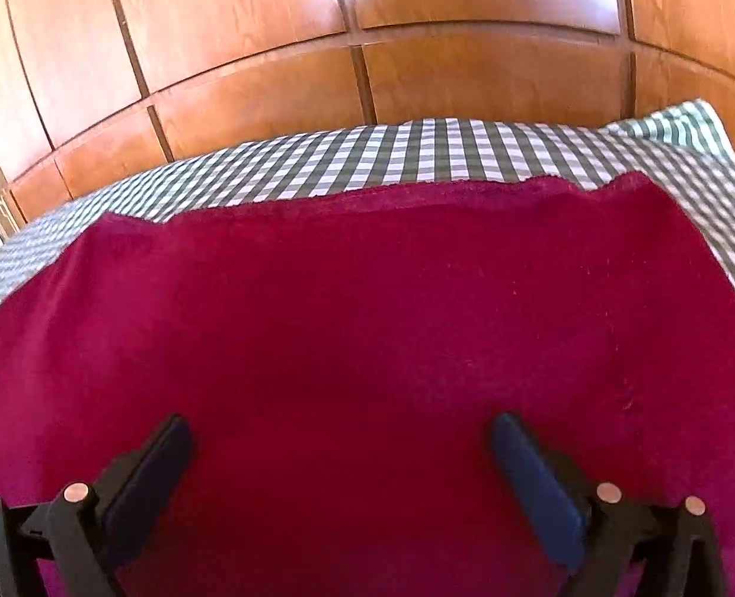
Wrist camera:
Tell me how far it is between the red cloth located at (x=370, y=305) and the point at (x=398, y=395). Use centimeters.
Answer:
approx. 3.9 centimetres
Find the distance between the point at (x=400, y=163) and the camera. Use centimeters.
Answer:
approx. 32.1 centimetres
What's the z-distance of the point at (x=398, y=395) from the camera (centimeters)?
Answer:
approx. 11.8 centimetres
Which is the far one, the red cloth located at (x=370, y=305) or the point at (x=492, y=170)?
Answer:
the point at (x=492, y=170)
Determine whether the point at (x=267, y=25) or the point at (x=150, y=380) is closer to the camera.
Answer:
the point at (x=150, y=380)
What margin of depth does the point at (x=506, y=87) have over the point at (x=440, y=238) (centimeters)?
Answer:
approx. 24.8 centimetres
